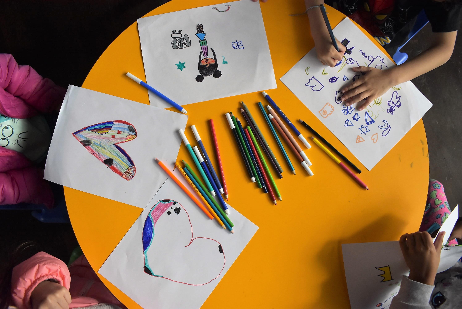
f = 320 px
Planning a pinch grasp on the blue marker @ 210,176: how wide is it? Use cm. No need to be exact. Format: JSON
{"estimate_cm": 1}
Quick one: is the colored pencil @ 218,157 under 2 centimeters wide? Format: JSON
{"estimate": true}
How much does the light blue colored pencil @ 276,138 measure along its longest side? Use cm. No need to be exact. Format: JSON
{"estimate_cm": 18}
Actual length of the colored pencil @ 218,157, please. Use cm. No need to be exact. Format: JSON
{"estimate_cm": 18}
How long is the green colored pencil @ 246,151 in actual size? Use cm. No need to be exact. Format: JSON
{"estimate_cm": 17}
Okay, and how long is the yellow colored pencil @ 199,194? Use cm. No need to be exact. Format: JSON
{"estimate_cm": 17}
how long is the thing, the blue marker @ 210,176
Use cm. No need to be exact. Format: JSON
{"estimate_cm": 16}
